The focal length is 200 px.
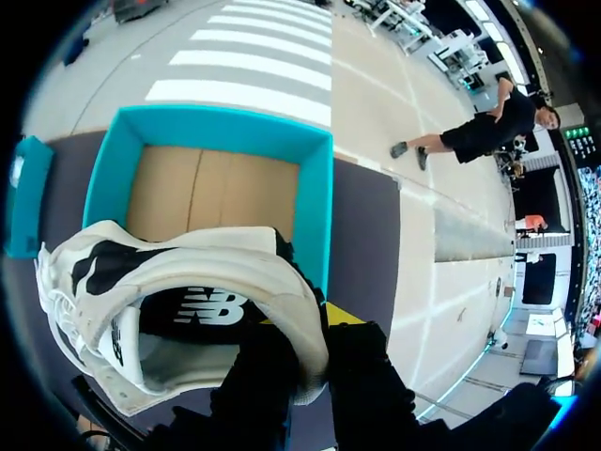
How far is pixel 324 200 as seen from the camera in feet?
0.946

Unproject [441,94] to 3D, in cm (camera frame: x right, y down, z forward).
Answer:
(255.2, -272.2, 260.4)

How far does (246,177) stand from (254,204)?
5.7cm

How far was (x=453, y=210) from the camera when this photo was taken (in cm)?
212.8

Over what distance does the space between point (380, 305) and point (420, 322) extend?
1731mm

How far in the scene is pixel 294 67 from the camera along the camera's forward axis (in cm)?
126.9

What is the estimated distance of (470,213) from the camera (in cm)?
243.0

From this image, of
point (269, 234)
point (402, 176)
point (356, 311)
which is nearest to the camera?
point (269, 234)

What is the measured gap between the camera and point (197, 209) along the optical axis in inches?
12.65

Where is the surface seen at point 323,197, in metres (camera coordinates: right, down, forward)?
(0.015, -0.050, 0.294)

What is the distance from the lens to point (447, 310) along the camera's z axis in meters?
1.982

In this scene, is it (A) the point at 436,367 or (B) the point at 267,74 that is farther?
(A) the point at 436,367

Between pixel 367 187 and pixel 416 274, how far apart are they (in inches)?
61.74

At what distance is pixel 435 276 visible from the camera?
185.0 cm

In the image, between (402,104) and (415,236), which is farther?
(402,104)

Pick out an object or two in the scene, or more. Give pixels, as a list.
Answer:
- dark insole [202,324]

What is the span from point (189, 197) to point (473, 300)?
3894 mm

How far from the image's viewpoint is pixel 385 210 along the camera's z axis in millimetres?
519
